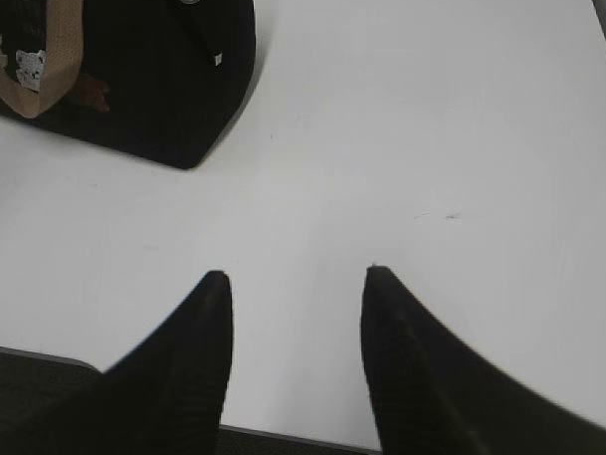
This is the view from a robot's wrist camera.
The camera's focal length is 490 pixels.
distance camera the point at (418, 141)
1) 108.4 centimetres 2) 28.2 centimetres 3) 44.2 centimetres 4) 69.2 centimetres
3
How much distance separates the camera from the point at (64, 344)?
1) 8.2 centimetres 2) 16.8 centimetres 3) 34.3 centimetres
3
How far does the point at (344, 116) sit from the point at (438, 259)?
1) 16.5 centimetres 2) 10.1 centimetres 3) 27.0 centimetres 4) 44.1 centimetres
1
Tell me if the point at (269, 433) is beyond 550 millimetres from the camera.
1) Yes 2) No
2
